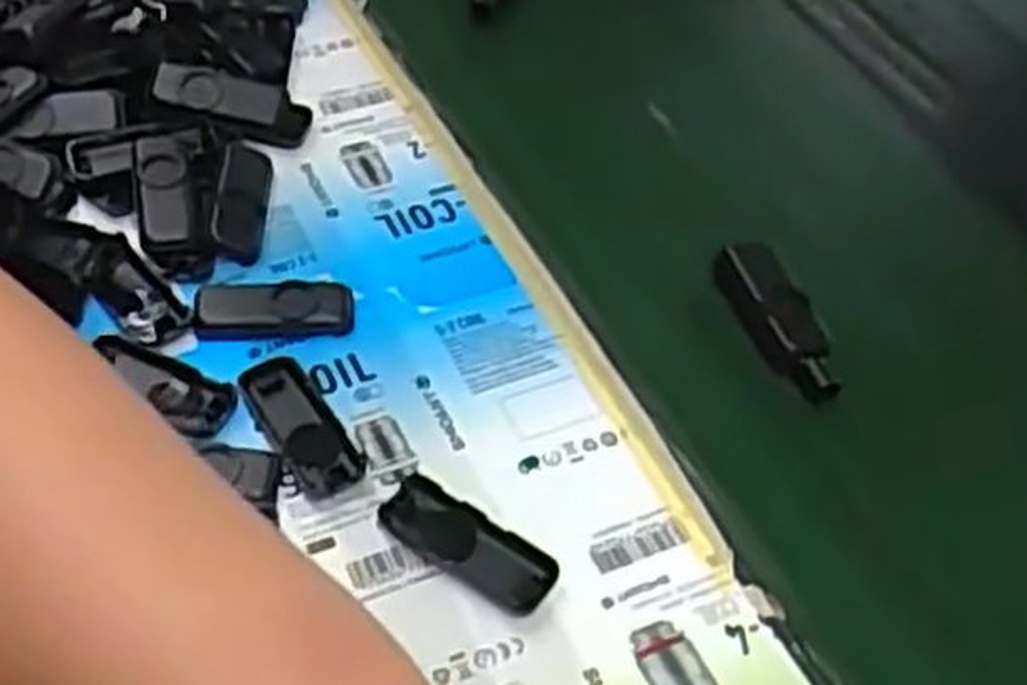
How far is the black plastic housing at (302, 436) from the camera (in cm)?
33.2
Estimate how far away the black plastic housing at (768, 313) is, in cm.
37.5
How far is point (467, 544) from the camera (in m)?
0.306
